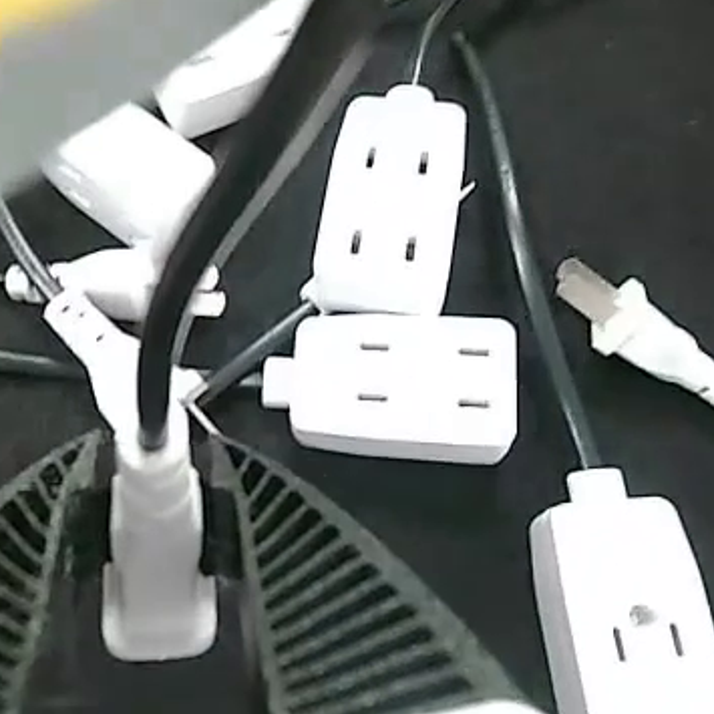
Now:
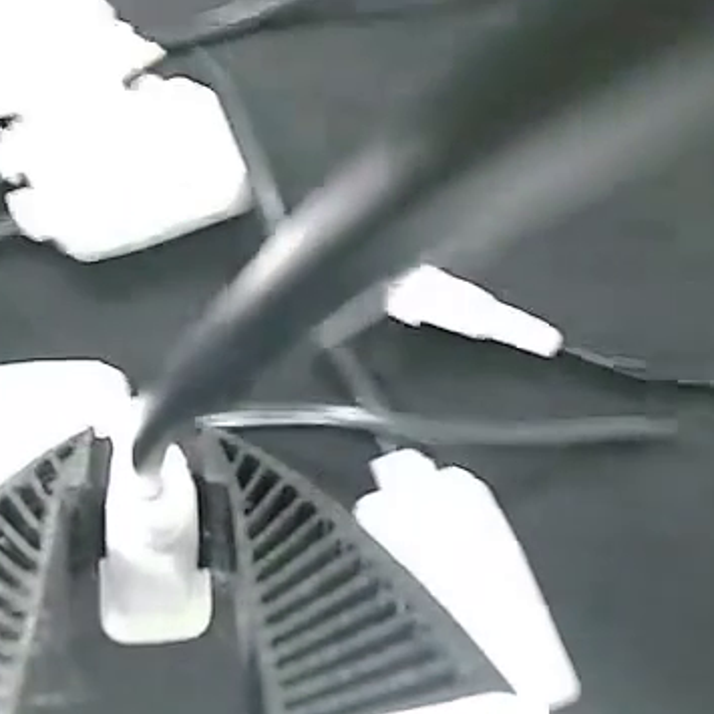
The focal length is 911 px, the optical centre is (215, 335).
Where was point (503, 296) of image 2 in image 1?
[702, 342]
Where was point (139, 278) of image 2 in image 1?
hidden
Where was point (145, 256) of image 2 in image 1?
hidden
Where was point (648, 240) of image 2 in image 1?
out of view
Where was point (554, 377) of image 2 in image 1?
out of view
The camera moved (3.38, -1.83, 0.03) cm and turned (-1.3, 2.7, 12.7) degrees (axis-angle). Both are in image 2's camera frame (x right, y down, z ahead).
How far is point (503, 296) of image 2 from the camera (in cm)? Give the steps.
Match in image 1: (702, 342)
Lens distortion: small
Corrected for the turn = (702, 342) rotated by (1.3, -2.7, -12.7) degrees = (637, 221)
Shift in x = 637 − 503 = 134 px
Pixels from centre = 637 − 215 = 422 px
Depth = (focal length × move right − pixels from centre × move ahead) / shift = (911 × 3.38 − 422 × 0.03) / 134 = (3079.18 − 12.66) / 134 = 3066.52 / 134 = 22.9 cm
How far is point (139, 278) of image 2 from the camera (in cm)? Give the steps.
Match in image 1: hidden, so can't triangulate
Estimated depth ≈ 24.0 cm
